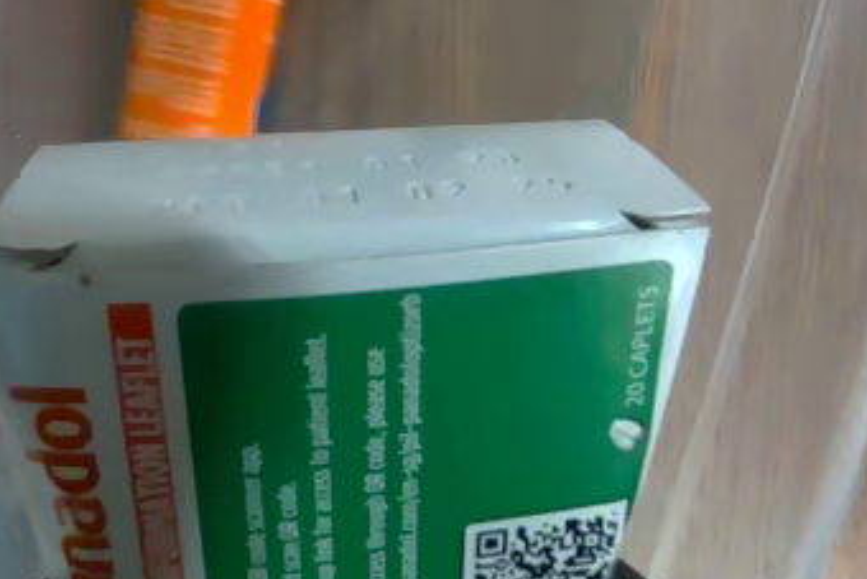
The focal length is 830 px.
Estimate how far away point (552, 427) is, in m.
0.061
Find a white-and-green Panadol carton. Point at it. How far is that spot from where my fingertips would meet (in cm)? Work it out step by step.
Where the fingertips would meet: at (343, 565), depth ~ 9.5 cm
White-and-green Panadol carton: at (332, 332), depth ~ 5.6 cm
Forward = object depth - fingertip depth = 5.6 - 9.5 = -3.9 cm
Right of the fingertips ~ 0.0 cm
Down from the fingertips ~ -3.0 cm
Straight-line distance = sqrt(forward**2 + right**2 + down**2) = sqrt((-3.9)**2 + 0.0**2 + (-3.0)**2) = 4.9 cm
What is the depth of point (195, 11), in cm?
16.0
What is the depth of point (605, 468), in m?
0.064
